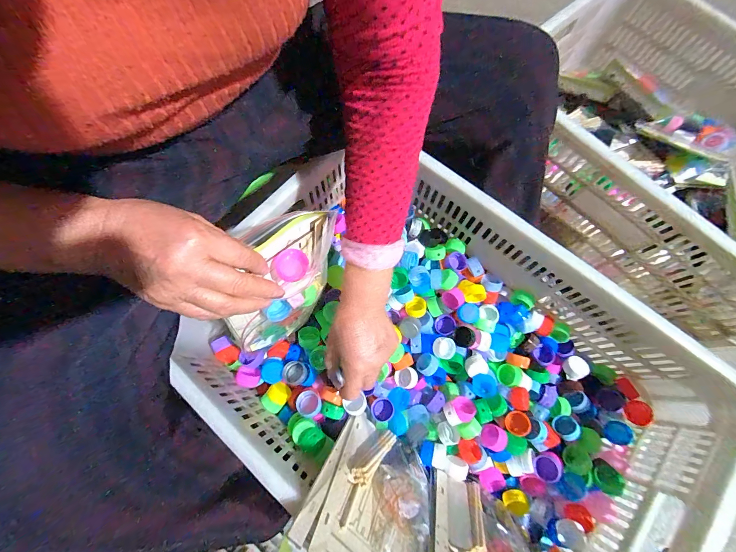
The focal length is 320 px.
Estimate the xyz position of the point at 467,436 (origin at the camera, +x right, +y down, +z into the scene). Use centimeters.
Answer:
(14.2, 22.9, 45.3)

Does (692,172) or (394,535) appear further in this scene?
(692,172)

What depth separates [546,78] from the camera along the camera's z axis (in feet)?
1.27

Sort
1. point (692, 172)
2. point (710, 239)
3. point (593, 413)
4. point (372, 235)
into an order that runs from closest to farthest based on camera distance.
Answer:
point (372, 235) < point (710, 239) < point (593, 413) < point (692, 172)

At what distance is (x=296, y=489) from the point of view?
32.3cm

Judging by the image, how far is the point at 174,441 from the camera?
0.923 ft

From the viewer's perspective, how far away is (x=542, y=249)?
0.41 metres

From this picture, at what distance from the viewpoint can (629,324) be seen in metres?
0.40

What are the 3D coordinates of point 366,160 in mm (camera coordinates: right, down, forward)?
(-2, -113, 309)

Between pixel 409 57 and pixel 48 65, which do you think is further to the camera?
pixel 409 57

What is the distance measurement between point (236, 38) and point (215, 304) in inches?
7.35

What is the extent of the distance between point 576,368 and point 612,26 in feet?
2.31

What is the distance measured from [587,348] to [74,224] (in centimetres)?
63.2

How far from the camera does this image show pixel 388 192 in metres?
0.32

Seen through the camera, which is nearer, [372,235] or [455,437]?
[372,235]

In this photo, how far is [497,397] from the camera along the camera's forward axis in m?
0.46

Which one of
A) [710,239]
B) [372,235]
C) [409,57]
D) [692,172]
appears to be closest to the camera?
[409,57]

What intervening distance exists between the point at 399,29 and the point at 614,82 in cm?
61.8

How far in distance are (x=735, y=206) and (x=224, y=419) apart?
0.83 metres

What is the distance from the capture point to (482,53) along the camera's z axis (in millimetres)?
390

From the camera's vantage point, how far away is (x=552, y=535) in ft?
1.38

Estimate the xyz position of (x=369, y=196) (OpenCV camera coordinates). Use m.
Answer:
(0.001, -0.080, 0.321)

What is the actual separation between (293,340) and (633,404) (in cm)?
50.7
